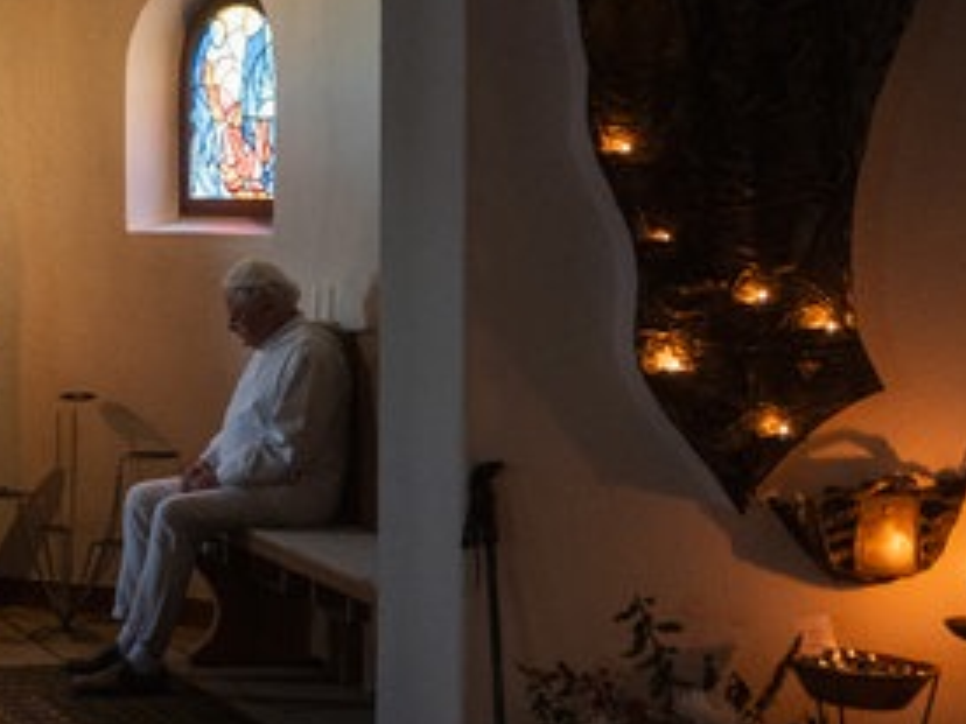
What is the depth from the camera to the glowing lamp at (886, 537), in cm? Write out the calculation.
Edge pixels: (886, 494), (886, 580)
True span across the line of sight ~ 16.8 cm
Apparent span = 580 - 494 = 86 px
Focal length ~ 2910 px
Depth = focal length * true span / apparent span = 2910 * 16.8 / 86 = 568.5 cm
